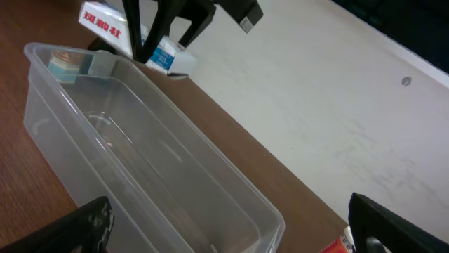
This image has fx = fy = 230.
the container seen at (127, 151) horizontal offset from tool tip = Left 14.3 centimetres
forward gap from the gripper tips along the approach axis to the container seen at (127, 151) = 21.9 centimetres
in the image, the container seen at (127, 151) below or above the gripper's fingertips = Above
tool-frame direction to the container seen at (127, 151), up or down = Down
